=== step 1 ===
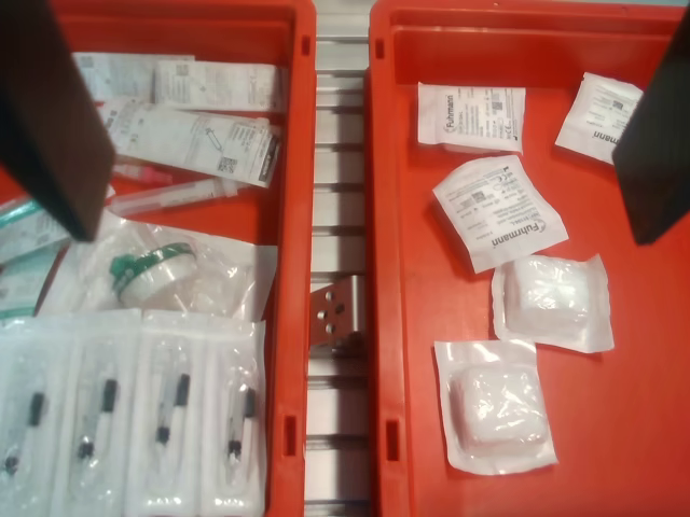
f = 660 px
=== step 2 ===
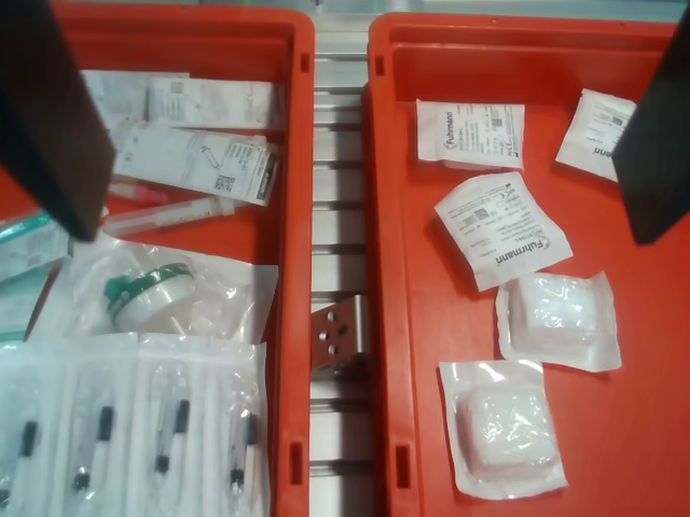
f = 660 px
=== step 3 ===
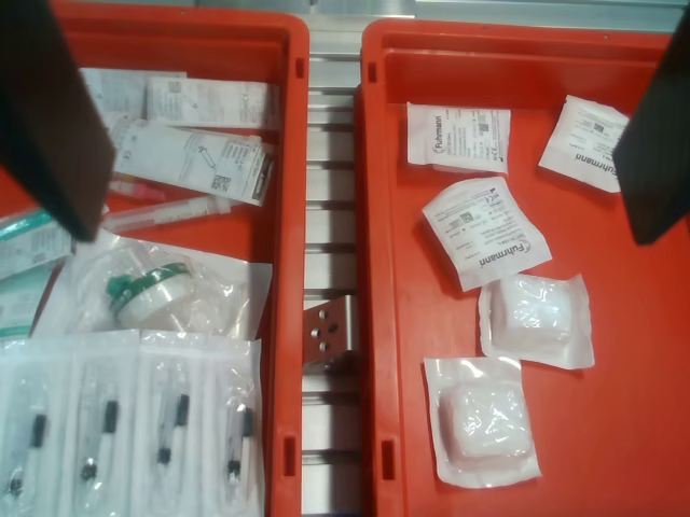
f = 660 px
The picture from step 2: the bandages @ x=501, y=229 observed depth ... 18.6 inches.
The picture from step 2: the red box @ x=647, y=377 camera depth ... 17.8 inches.
